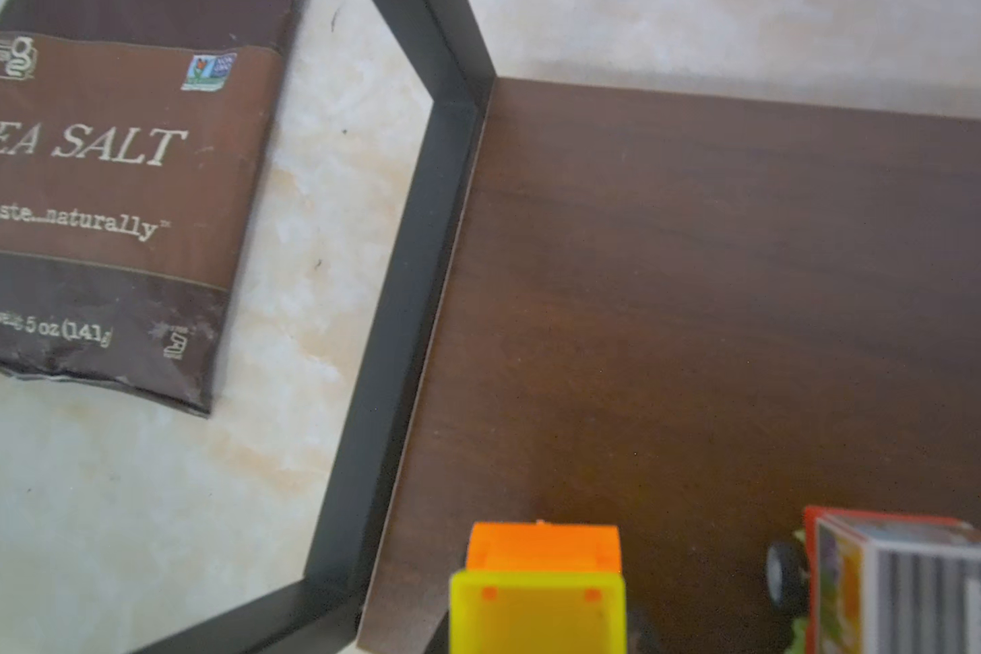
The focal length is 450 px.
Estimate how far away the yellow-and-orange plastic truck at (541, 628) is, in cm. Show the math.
True span ~ 2.8 cm
Edges: (450, 629), (626, 628)
Span in the image = sqrt((626 - 450)**2 + (629 - 628)**2) = 176 px
Distance = focal length * true span / span in the image = 450 * 2.8 / 176 = 7.2 cm
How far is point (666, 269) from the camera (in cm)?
12.5
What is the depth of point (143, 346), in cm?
18.4
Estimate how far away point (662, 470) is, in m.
0.117
